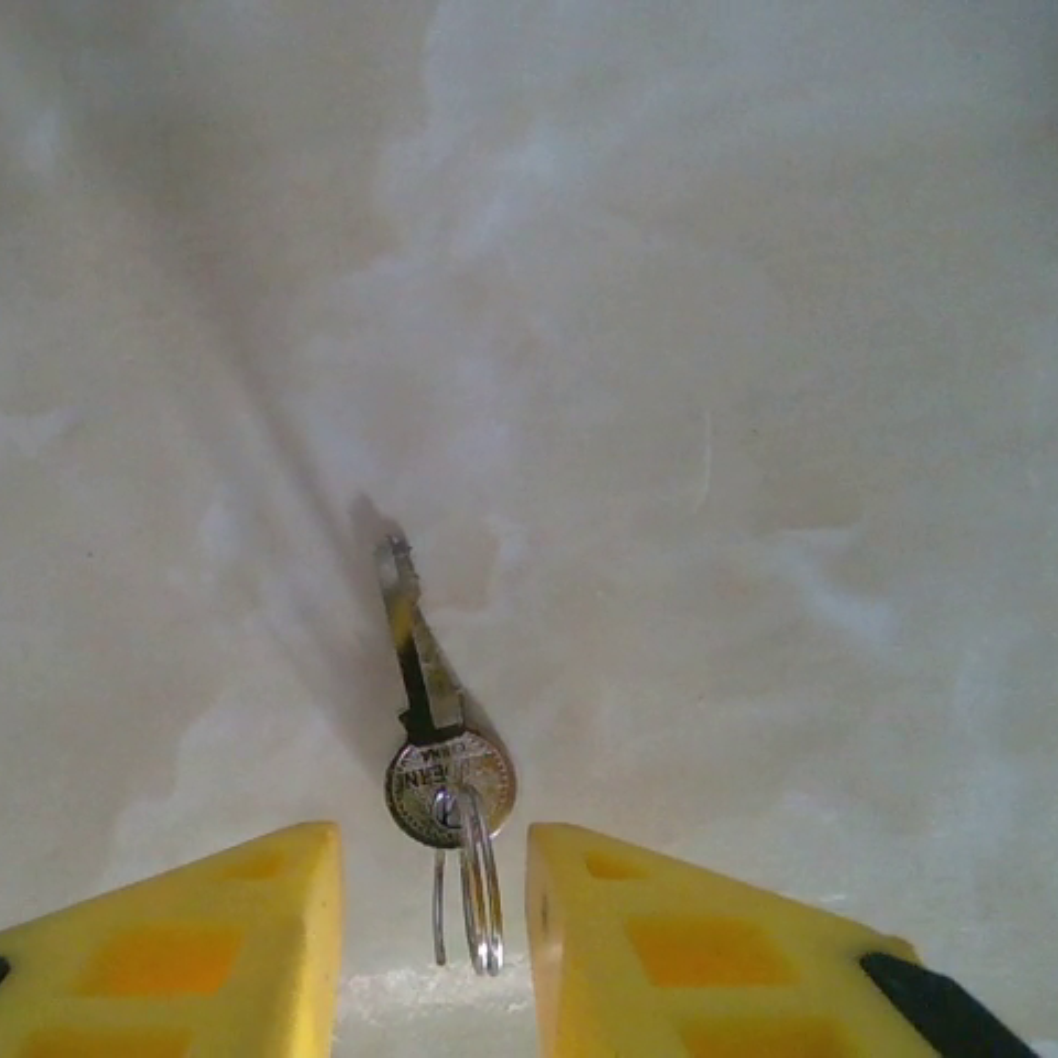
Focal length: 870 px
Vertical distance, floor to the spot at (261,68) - 0.000 metres
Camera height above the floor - 0.103 metres
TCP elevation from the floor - 0.017 metres
